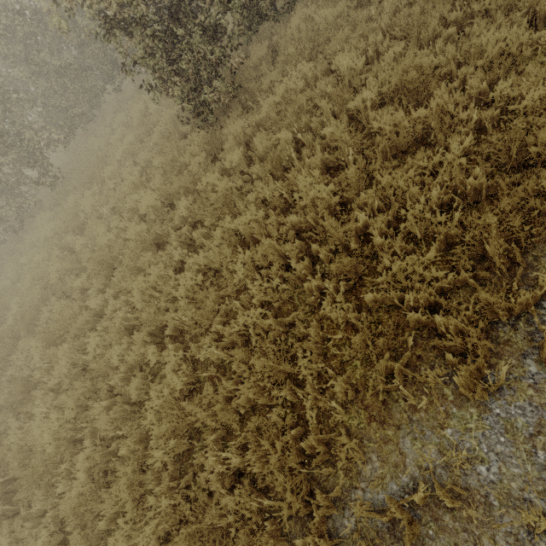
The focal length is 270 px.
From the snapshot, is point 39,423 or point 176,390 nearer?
point 176,390

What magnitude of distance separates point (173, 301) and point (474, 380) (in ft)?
15.7

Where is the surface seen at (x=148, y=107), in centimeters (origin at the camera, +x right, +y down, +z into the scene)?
(-487, -647, 1070)

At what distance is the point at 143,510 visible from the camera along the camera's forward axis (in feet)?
12.1

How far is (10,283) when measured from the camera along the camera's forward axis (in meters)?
10.0

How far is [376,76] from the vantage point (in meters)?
4.98

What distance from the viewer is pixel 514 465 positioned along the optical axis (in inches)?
88.3

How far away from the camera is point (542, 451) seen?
2.20 m

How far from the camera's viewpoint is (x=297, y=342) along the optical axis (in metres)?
3.84

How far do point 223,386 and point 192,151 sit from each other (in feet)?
18.6

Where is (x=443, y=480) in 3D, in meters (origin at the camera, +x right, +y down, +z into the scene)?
(1.51, 1.84, 2.42)

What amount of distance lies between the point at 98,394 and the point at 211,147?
5925 mm

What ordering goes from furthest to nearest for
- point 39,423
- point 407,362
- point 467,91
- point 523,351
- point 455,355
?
point 39,423 → point 467,91 → point 407,362 → point 455,355 → point 523,351

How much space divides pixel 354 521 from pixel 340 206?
3922 millimetres

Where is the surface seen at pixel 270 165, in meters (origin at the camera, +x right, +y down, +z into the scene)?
(-0.04, -1.95, 4.93)

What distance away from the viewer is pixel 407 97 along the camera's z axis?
4141mm

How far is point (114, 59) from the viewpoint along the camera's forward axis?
1134cm

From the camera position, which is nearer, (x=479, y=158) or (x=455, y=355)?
(x=455, y=355)

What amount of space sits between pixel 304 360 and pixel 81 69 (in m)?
14.3

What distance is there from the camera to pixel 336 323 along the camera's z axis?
144 inches

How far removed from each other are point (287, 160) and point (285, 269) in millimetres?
2345

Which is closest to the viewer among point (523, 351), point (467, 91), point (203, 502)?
point (523, 351)

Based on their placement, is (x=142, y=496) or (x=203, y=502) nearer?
(x=203, y=502)
